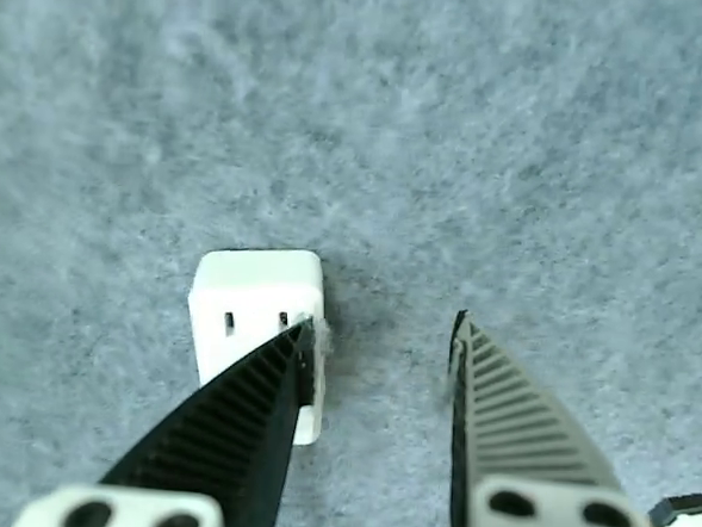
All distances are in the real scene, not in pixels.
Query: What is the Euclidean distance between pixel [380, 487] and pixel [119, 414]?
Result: 0.091 metres
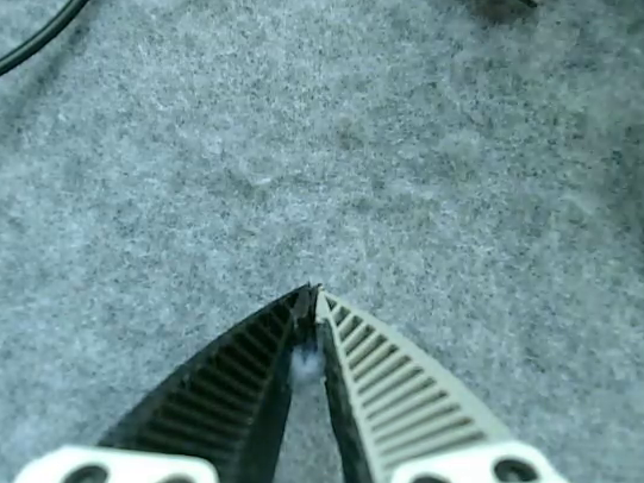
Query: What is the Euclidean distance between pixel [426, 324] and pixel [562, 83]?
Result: 0.071 metres
